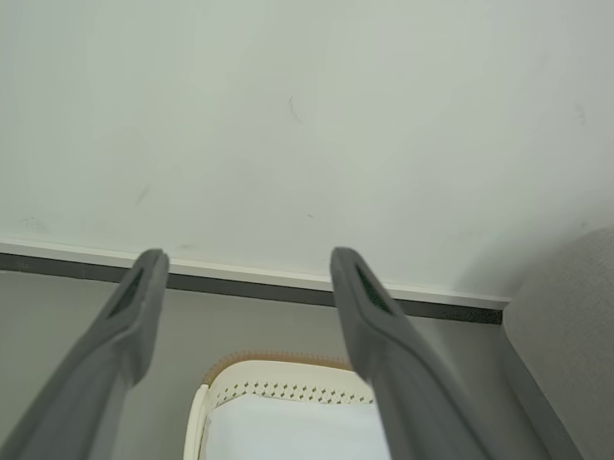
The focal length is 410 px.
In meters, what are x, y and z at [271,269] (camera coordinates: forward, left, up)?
(0.752, 0.066, -0.073)

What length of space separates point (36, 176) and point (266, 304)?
17.99 inches

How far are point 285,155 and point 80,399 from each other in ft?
1.90

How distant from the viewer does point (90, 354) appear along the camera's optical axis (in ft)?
0.23

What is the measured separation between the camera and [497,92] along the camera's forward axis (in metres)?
0.62

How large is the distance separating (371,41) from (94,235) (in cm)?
52.6

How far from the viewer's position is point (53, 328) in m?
0.60

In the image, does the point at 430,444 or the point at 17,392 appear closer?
the point at 430,444

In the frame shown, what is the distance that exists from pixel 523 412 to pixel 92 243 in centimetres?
78.0

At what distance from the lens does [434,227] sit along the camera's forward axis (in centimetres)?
74.7

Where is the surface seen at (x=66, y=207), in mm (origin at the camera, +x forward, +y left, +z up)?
(613, 393, 36)

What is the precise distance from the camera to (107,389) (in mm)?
67

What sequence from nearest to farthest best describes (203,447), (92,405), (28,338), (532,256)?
1. (92,405)
2. (203,447)
3. (28,338)
4. (532,256)

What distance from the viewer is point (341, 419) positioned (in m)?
0.54

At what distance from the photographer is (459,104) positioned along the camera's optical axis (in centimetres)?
62.2

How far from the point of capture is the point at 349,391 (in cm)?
54.0

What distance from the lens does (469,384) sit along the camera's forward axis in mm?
753

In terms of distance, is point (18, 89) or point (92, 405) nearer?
point (92, 405)

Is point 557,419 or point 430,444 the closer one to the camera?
point 430,444

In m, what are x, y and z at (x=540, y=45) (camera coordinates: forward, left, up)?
(0.592, -0.312, 0.250)

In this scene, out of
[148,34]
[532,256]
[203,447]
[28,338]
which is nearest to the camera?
[203,447]

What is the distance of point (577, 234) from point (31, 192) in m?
0.95

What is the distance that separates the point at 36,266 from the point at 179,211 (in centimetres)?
29.0
